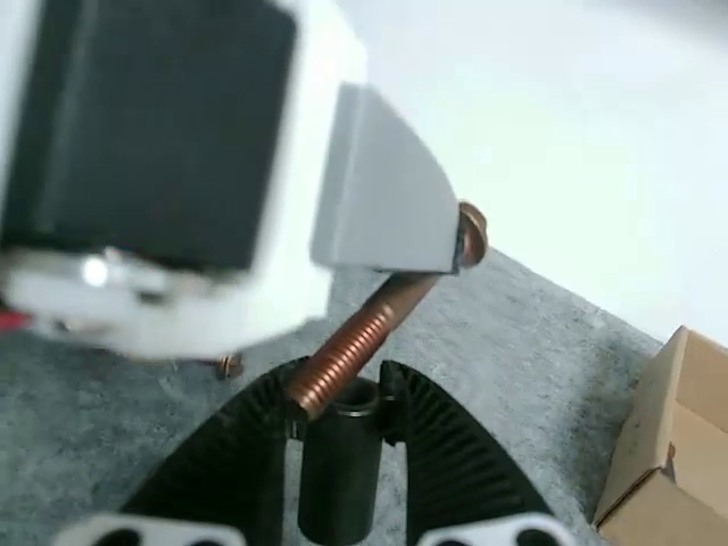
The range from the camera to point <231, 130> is 60 mm.
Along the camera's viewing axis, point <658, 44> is 354 mm out.
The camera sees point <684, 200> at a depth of 375 mm.
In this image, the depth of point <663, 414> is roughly 246 mm.
